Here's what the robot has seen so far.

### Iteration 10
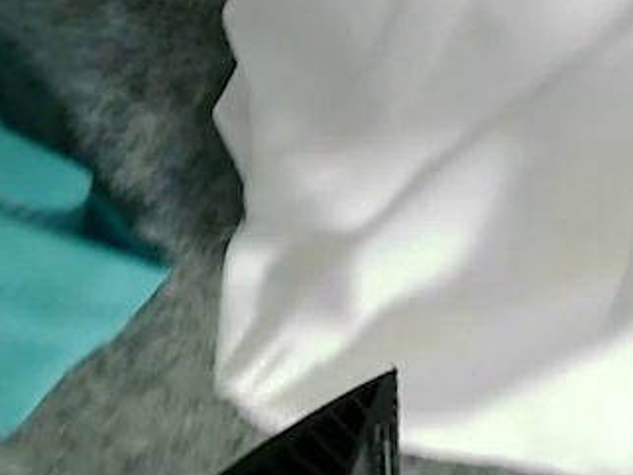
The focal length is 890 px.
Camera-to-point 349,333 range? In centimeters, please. Approximately 13.2 centimetres
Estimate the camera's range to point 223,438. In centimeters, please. Approximately 17.5 centimetres
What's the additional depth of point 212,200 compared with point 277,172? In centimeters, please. Approximately 3.1 centimetres

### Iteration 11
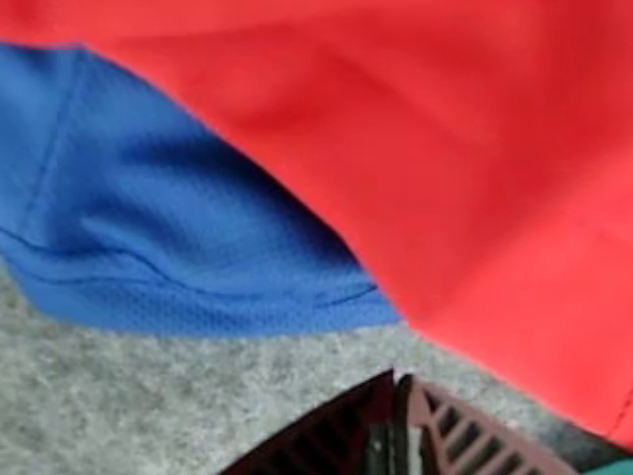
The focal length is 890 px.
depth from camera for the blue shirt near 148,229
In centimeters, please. Approximately 14.1 centimetres
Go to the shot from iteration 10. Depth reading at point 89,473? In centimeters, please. Approximately 18.2 centimetres

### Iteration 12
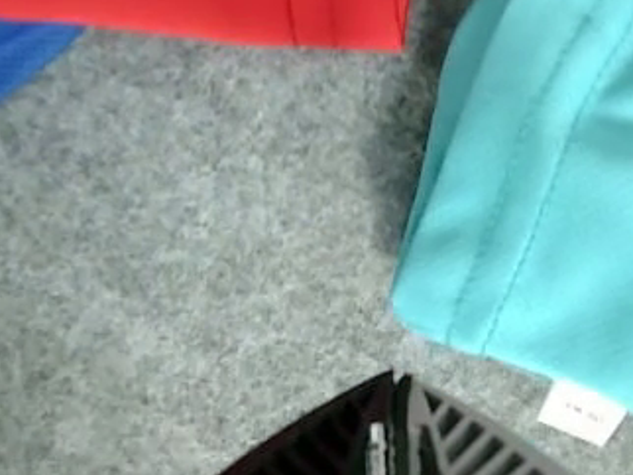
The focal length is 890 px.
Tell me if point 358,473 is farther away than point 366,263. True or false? False

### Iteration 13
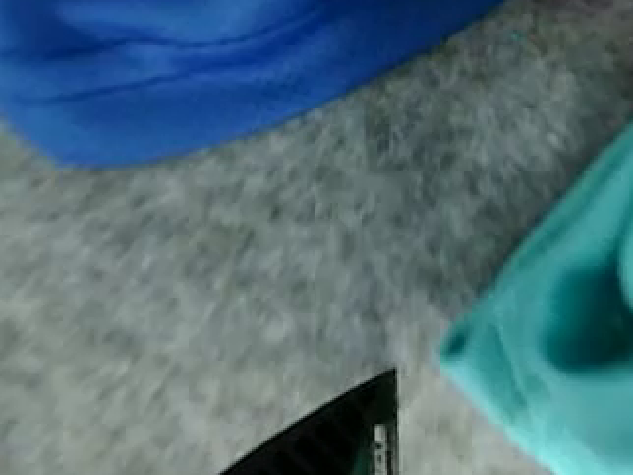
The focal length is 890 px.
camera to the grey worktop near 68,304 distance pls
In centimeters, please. Approximately 12.1 centimetres
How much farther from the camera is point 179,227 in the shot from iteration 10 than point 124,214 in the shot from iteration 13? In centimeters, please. 4.3 centimetres
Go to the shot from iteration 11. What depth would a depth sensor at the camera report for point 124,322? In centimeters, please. Approximately 15.1 centimetres
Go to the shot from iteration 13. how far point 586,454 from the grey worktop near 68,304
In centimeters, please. Approximately 7.1 centimetres
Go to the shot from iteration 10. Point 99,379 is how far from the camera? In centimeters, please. Approximately 17.4 centimetres
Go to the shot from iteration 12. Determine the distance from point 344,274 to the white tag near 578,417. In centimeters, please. Approximately 5.6 centimetres
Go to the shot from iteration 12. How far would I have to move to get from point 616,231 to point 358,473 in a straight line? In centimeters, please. Approximately 7.1 centimetres
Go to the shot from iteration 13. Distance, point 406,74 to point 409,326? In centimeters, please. Approximately 3.2 centimetres
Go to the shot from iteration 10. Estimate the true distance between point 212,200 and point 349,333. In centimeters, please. Approximately 4.1 centimetres
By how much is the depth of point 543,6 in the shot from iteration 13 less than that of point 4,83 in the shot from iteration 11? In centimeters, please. 2.6 centimetres
